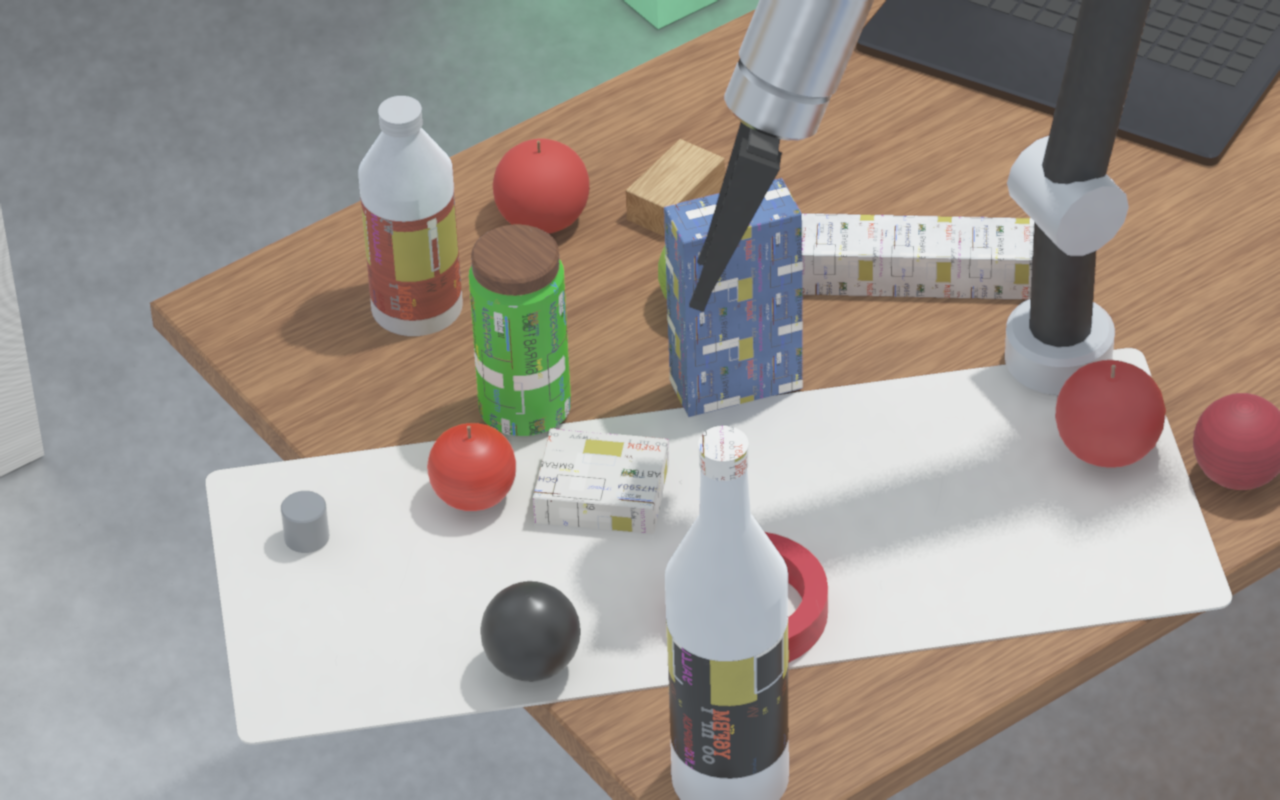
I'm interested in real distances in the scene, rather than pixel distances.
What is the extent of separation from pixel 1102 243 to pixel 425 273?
484 mm

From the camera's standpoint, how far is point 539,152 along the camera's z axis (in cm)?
311.6

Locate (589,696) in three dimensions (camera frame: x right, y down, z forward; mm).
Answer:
(-33, 196, 2816)

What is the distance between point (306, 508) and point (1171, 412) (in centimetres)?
61.2

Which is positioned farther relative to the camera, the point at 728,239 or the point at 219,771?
the point at 219,771

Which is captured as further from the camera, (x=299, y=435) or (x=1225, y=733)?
(x=1225, y=733)

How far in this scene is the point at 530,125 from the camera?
324.3 cm

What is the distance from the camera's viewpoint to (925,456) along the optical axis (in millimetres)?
2968

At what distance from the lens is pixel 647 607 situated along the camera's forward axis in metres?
2.871

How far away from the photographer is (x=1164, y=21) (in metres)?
3.291

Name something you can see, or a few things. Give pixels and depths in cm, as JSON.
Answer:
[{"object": "bottle", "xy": [727, 640], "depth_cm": 262.0}, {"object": "block", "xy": [673, 184], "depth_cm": 314.3}]

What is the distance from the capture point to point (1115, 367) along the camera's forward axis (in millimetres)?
2928

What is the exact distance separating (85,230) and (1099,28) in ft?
5.334

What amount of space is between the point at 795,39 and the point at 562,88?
1.673 metres

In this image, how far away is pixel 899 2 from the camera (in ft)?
10.890

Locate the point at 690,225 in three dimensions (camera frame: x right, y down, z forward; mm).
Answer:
(34, -119, 2901)

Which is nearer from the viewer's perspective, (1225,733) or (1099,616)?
(1099,616)

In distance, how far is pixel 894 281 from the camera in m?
3.081
